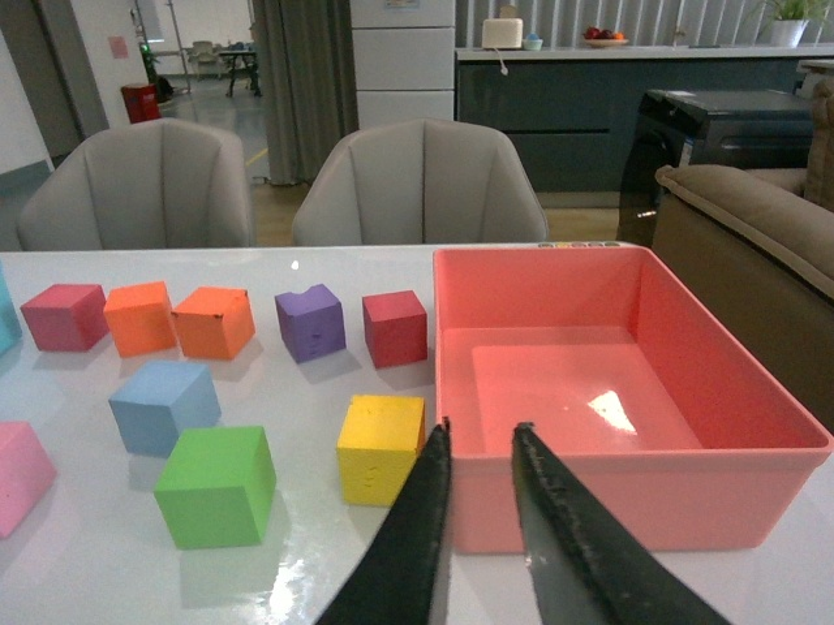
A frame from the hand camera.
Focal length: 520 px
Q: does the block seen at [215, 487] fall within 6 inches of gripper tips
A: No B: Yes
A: A
